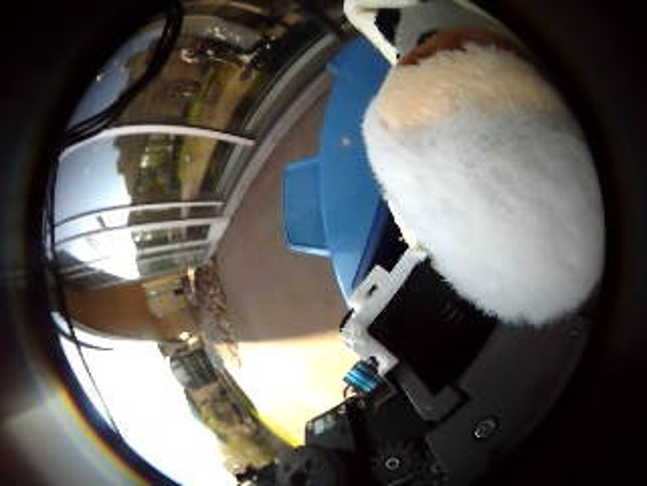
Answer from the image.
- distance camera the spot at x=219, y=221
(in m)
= 2.251
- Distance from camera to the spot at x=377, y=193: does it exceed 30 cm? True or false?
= False
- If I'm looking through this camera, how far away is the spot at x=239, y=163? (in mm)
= 1526
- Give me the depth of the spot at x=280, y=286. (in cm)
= 174.6
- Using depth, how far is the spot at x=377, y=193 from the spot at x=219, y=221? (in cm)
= 271.5
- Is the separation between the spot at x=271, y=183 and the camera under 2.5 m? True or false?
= True
